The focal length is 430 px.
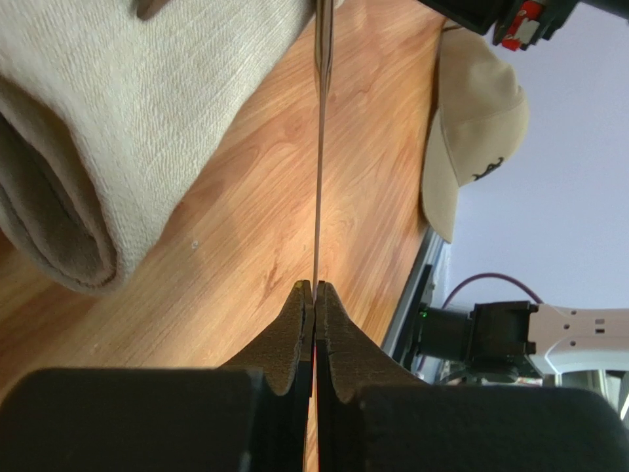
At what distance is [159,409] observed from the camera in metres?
0.032

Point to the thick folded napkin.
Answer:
(88, 118)

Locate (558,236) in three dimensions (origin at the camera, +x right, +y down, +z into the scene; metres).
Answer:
(0.401, 0.001, 0.693)

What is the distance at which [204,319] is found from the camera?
0.159 metres

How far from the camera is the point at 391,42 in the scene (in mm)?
327

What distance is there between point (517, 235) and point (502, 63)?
340mm

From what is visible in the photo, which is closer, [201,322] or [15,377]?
[15,377]

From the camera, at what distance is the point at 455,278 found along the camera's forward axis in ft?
2.599

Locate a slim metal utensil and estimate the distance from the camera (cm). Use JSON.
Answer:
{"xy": [319, 148], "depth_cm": 21.0}

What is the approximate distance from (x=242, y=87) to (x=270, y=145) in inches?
2.21

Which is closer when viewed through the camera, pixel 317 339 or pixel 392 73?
pixel 317 339

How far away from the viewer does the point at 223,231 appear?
6.42 inches

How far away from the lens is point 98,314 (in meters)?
0.115

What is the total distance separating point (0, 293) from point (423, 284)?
516 millimetres

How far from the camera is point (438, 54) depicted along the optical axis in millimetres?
499

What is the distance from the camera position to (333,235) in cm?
26.7

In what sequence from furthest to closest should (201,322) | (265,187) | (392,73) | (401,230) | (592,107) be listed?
1. (592,107)
2. (401,230)
3. (392,73)
4. (265,187)
5. (201,322)

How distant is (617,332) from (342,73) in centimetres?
36.6

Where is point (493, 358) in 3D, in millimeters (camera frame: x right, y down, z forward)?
(197, 135, 465)
